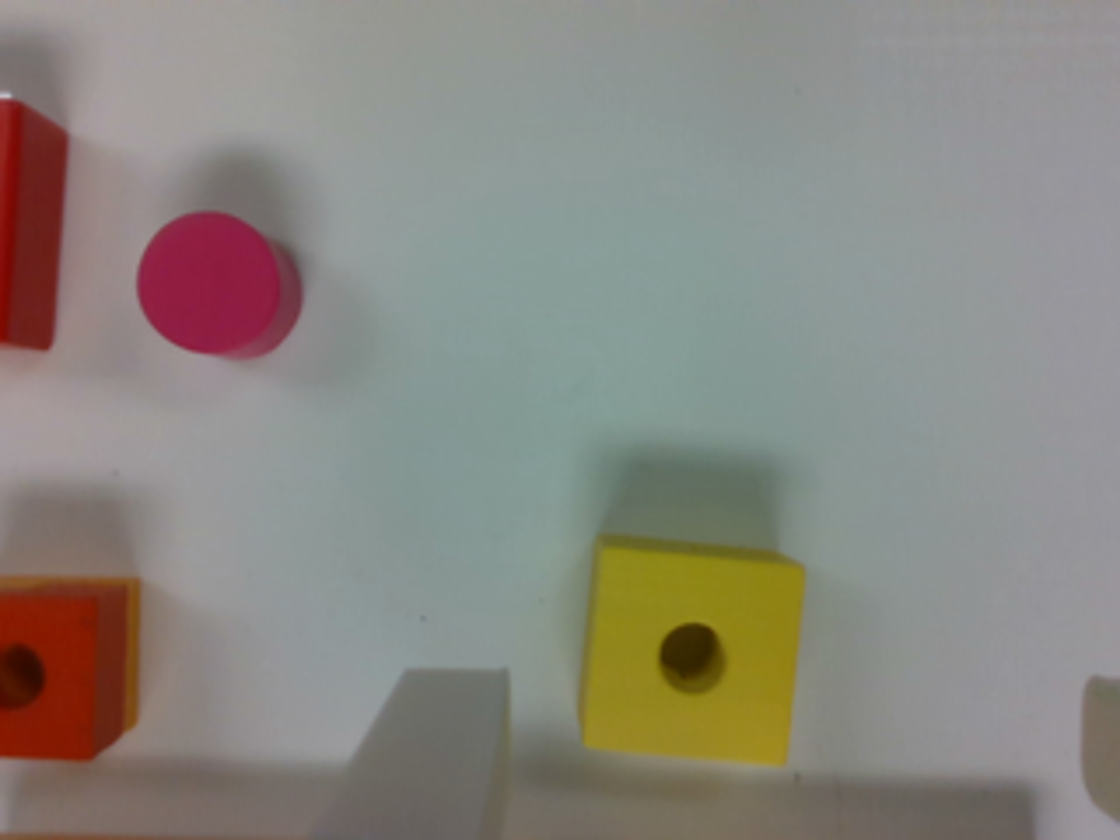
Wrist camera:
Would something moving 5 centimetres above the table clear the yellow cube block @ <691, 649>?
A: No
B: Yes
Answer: B
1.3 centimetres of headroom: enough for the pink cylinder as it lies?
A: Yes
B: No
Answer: B
